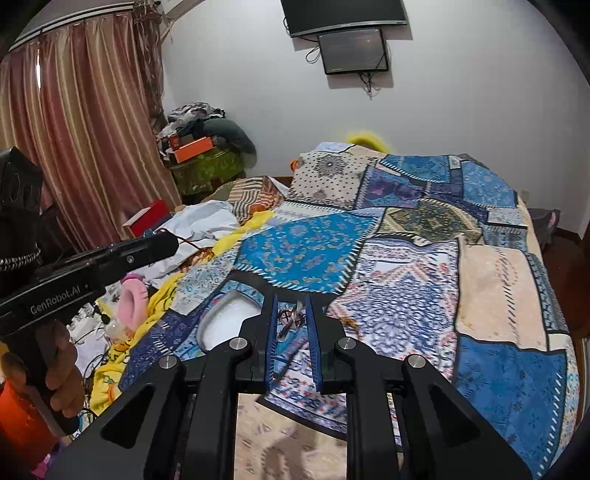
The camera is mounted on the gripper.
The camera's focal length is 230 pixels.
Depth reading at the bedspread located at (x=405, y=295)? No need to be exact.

around 0.24 meters

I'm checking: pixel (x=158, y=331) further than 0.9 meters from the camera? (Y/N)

N

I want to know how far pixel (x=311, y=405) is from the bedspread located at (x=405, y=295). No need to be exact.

around 0.16 meters

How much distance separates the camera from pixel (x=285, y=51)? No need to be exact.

around 1.13 meters

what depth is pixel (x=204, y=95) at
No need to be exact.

around 1.60 meters

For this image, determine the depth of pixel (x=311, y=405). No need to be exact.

around 0.17 meters

